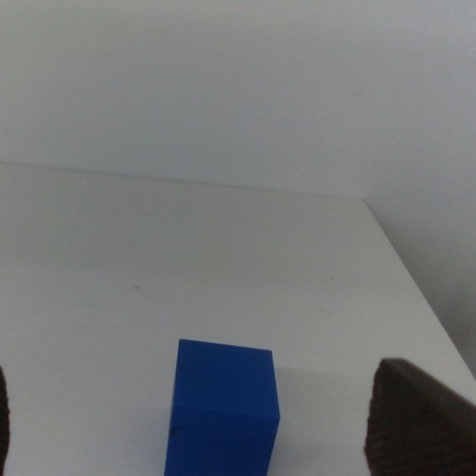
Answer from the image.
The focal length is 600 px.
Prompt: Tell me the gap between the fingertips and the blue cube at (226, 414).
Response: 153 millimetres.

